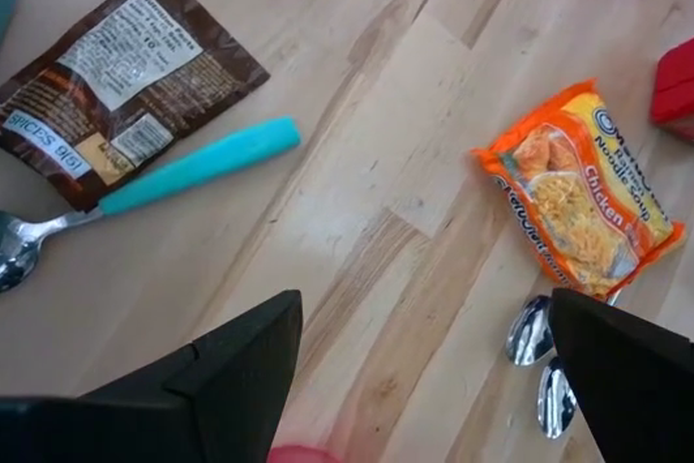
**Question:** remaining gripper advance to the packet at (146, 69) in centimetres?
**Answer:** 13.7cm

**Question:** How far does the hand need to go straight ahead to be even with the teal-handled spoon in centimetres?
**Answer:** 8.7cm

**Question:** In this wrist-cam shot, should you move up or down to point straight at the packet at (146, 69)?
**Answer:** Up

**Question:** Looking down from my wrist, is the packet at (146, 69) off to my left? True or false?
**Answer:** True

**Question:** Is the teal-handled spoon on the left or right of the gripper as seen in the photo?
**Answer:** Left

